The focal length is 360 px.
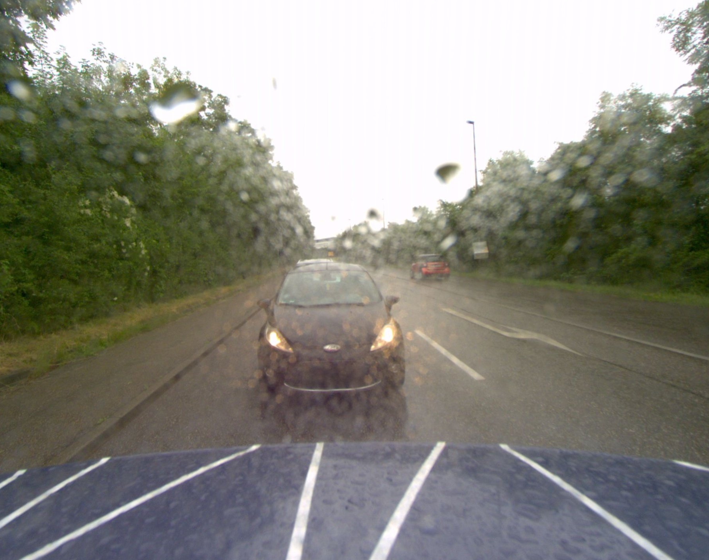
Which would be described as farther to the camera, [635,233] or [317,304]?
[635,233]

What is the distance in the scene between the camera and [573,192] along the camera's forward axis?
658 inches

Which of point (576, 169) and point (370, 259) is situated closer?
point (576, 169)

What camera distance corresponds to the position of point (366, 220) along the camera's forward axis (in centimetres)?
7329

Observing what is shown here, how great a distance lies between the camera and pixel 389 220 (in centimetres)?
6342

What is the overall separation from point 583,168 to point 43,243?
1983 cm

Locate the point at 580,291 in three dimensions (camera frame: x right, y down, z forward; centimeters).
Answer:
(807, 38, 1389)

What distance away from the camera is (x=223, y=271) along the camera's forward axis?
18121 mm

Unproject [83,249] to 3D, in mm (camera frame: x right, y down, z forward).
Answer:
(-5942, -673, 7253)

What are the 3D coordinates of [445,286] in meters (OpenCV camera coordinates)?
(4.33, 0.27, 18.09)

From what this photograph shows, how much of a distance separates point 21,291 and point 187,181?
11.7 metres

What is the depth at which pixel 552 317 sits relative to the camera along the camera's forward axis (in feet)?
30.4

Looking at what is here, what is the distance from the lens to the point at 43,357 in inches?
221

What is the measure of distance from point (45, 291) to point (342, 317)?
20.0ft

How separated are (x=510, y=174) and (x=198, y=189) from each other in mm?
16794

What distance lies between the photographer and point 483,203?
25396mm

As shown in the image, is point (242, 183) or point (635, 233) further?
point (242, 183)

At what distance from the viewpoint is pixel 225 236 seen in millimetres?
19275

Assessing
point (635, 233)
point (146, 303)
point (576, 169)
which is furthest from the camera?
point (576, 169)

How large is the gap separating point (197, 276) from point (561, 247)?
1594 cm

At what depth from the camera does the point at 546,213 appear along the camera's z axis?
1808 centimetres

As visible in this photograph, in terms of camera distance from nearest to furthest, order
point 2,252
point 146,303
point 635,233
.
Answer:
point 2,252 → point 146,303 → point 635,233

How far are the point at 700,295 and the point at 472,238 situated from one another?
50.5 ft
